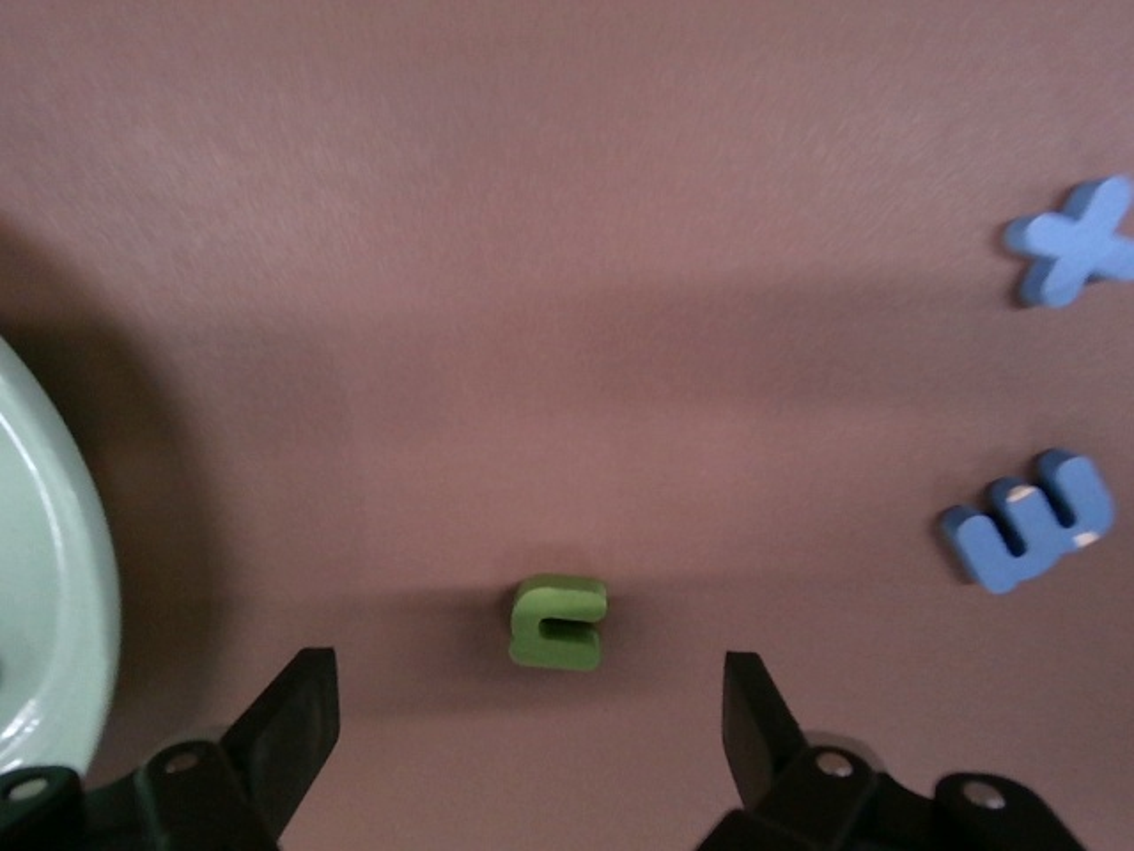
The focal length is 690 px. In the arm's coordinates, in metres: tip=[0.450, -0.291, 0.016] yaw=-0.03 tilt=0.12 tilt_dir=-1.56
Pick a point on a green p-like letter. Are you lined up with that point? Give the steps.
Green p-like letter: pixel (557, 607)
Spot straight below the gripper: (532, 661)
Gap right in the image ≈ 0.007 m
Gap up in the image ≈ 0.015 m
Image right, in the arm's axes = (cos(yaw), sin(yaw)) = (cos(-0.03), sin(-0.03)) = (1.000, -0.030)
Image up, in the arm's axes = (-sin(yaw), cos(yaw)) = (0.030, 1.000)
Move = gap right · image right + gap up · image up = 0.007 · (1.000, -0.030) + 0.015 · (0.030, 1.000) = (0.007, 0.015) m
Target = tip + move = (0.450, -0.291) + (0.007, 0.015) = (0.457, -0.276) m
Distance to move = √(0.007² + 0.015²) = 0.017 m
Lined up (within 0.02 m)? 0.017 < 0.02, so yes
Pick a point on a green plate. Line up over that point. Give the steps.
Green plate: pixel (41, 736)
Spot straight below the gripper: (532, 661)
Gap right in the image ≈ -0.129 m
Gap up in the image ≈ -0.017 m
Image right, in the arm's axes = (cos(yaw), sin(yaw)) = (cos(-0.03), sin(-0.03)) = (1.000, -0.030)
Image up, in the arm's axes = (-sin(yaw), cos(yaw)) = (0.030, 1.000)
Move = gap right · image right + gap up · image up = -0.129 · (1.000, -0.030) + (-0.017) · (0.030, 1.000) = (-0.130, -0.013) m
Target = tip + move = (0.450, -0.291) + (-0.130, -0.013) = (0.320, -0.304) m
Distance to move = √((-0.130)² + (-0.013)²) = 0.131 m
Lined up already (within 0.02 m)? 0.131 ≥ 0.02, so no
